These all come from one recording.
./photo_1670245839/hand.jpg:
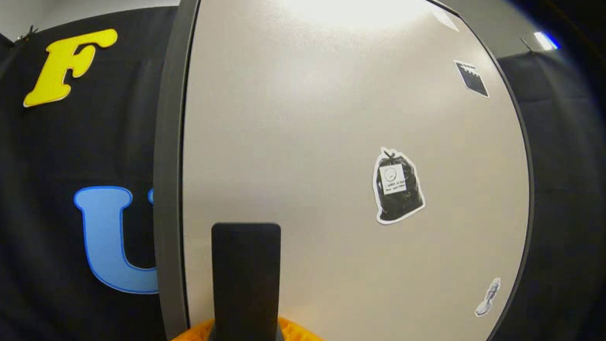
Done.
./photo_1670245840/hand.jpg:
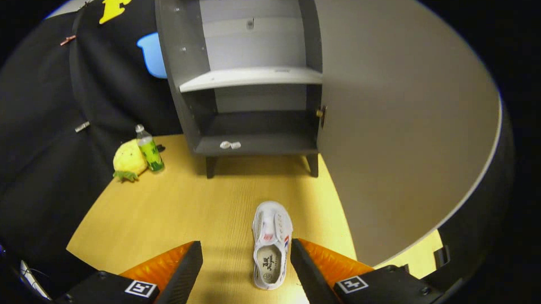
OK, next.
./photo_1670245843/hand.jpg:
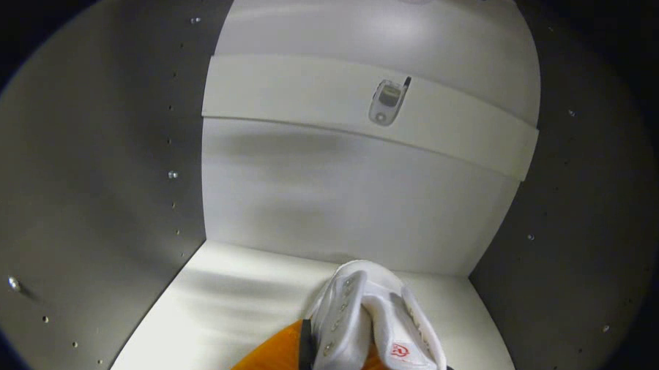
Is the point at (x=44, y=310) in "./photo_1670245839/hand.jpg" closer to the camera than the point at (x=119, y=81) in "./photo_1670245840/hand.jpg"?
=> yep
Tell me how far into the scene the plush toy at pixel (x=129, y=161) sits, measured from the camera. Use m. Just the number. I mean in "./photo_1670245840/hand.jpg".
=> 0.496
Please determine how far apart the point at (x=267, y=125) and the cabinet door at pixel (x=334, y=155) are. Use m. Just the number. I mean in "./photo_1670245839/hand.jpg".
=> 0.044
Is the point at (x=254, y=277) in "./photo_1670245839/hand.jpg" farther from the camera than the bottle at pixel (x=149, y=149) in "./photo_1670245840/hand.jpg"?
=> nope
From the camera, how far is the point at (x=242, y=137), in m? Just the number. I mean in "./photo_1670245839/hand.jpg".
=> 0.138
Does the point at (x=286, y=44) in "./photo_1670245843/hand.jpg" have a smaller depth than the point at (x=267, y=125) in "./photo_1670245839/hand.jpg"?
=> nope
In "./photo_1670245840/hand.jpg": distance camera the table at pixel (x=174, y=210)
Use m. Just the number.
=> 0.426
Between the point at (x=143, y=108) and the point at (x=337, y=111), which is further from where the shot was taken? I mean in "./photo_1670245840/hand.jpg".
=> point at (x=143, y=108)
